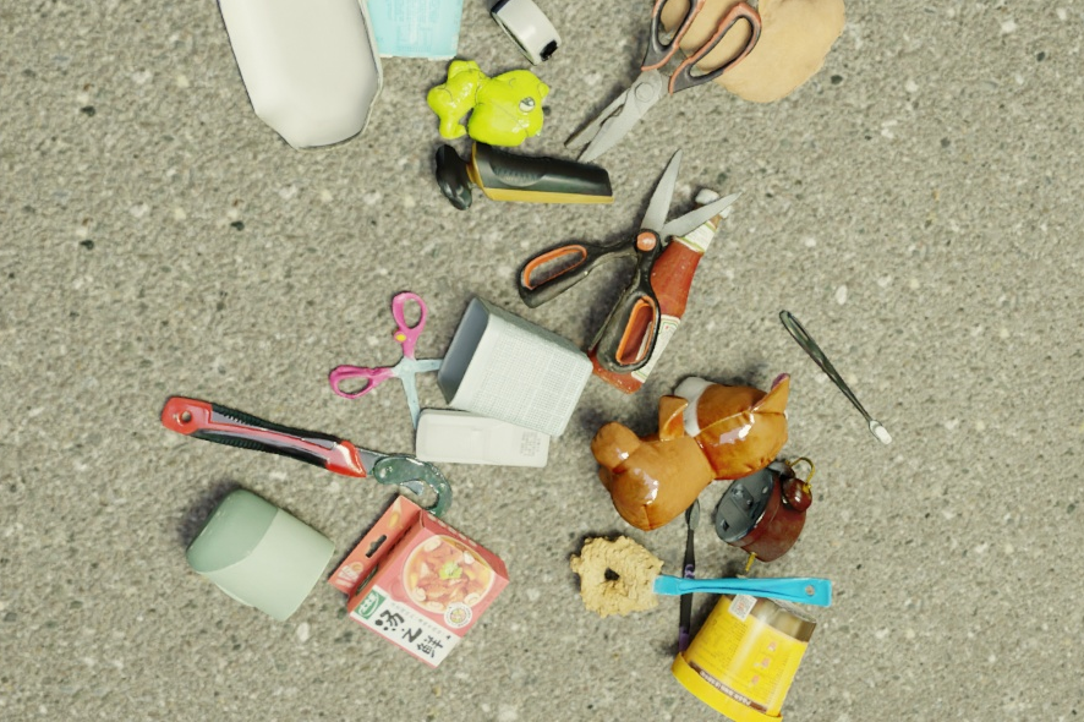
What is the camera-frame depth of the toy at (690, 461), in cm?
107.1
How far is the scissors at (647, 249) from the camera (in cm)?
103.5
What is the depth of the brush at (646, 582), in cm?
107.9
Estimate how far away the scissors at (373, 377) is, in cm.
104.5
